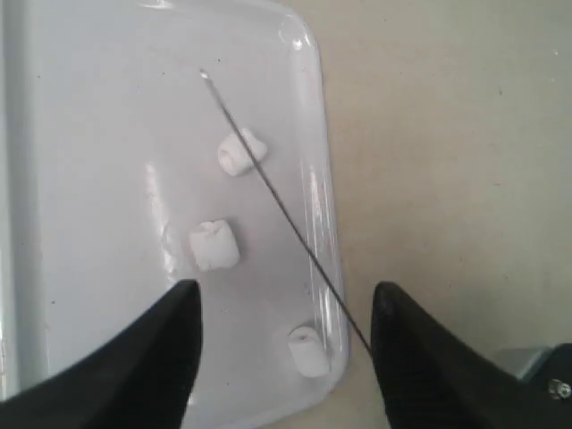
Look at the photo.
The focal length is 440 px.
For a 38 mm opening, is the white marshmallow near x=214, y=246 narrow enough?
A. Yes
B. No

A. Yes

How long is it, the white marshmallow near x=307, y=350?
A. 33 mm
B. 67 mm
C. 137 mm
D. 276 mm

A. 33 mm

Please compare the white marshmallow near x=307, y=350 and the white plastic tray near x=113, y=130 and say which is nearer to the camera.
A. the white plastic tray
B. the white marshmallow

A. the white plastic tray

